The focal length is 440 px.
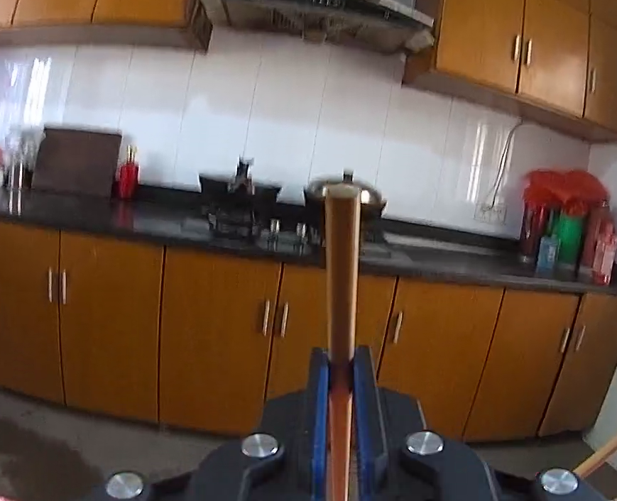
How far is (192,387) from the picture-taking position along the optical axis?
4.561 feet

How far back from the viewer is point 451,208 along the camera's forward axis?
1924 millimetres

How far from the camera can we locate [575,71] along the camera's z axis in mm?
1493

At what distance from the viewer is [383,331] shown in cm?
140.3

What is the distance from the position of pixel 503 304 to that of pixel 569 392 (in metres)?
0.589

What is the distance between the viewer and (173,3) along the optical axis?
1.329m

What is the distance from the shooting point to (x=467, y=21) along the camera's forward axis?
1424mm

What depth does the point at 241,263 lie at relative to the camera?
1.324m

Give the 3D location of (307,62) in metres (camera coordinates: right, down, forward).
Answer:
(-0.015, -0.809, 1.756)

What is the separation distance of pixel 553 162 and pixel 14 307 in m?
2.456

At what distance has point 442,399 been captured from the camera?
1477mm

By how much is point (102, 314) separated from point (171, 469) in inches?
21.88

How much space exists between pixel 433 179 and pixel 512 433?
1.171 metres

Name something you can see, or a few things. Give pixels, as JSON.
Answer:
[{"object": "wooden chopstick", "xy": [343, 260]}]

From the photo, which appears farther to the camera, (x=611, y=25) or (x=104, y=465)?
(x=611, y=25)

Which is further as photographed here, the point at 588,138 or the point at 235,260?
the point at 588,138

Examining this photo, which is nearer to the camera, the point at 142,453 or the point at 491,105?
the point at 142,453

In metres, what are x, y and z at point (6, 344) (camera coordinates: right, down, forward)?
(-1.123, 0.340, 1.307)
